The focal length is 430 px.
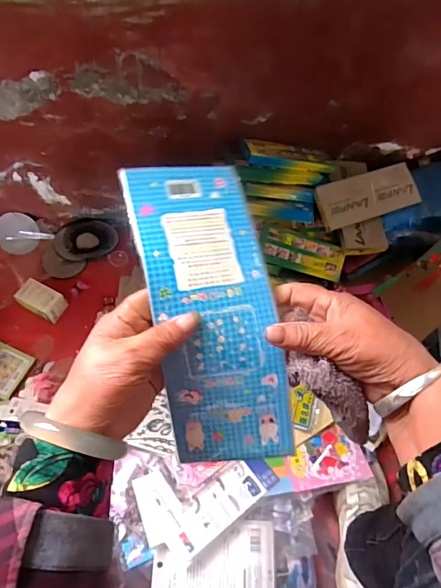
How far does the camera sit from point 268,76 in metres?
0.724

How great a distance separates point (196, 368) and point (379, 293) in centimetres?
67.6

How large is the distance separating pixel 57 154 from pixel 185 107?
260mm

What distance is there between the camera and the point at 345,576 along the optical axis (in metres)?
0.644

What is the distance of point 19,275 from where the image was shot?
3.057 feet

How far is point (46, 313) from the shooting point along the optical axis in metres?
0.838

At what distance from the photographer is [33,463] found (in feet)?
0.865

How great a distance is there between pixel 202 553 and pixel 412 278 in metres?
0.604

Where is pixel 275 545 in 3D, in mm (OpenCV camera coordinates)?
(86, 391, 662)

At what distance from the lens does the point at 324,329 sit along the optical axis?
306 millimetres

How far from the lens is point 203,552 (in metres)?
0.634

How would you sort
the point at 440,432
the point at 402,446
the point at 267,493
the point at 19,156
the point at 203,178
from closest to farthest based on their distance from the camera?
1. the point at 440,432
2. the point at 402,446
3. the point at 203,178
4. the point at 267,493
5. the point at 19,156

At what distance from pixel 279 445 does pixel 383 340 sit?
123 mm

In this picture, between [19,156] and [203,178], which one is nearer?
[203,178]

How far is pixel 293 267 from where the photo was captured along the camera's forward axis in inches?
33.15

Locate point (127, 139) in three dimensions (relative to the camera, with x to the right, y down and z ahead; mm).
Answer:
(-177, -294, 812)

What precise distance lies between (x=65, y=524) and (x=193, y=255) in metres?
0.197

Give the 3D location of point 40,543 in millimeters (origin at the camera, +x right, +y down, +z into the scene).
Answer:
(-104, 144, 247)

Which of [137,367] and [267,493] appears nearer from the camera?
[137,367]

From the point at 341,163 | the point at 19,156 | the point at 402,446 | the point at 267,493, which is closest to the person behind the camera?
the point at 402,446

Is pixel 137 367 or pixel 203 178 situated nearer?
pixel 137 367

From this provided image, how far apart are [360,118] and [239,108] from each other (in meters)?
0.250

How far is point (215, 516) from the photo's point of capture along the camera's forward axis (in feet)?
2.108
